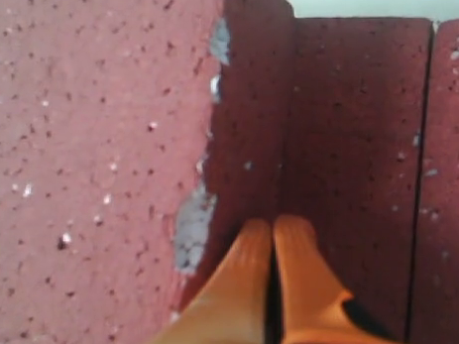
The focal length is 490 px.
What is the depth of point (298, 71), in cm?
15.2
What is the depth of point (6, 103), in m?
0.126
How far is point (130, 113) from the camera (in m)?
0.114
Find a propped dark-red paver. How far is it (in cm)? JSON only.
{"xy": [350, 166], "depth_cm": 14.1}
